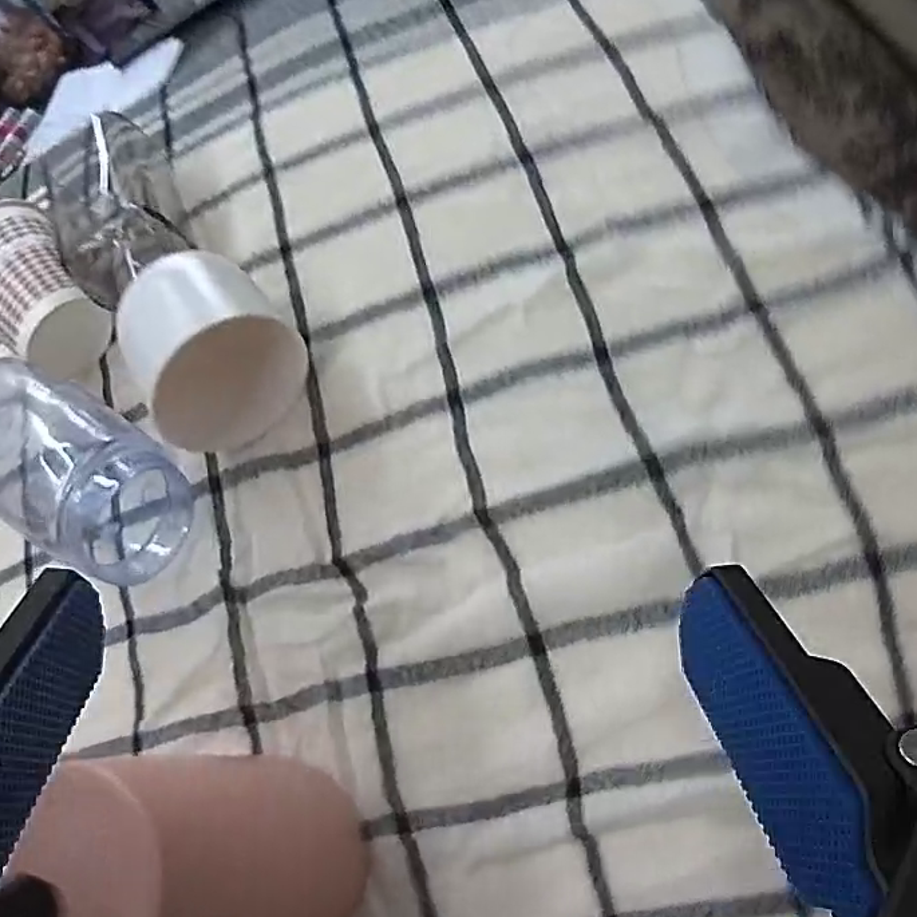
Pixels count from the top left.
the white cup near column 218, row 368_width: 0.060 m
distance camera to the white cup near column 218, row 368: 0.312 m
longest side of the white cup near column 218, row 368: 0.084 m
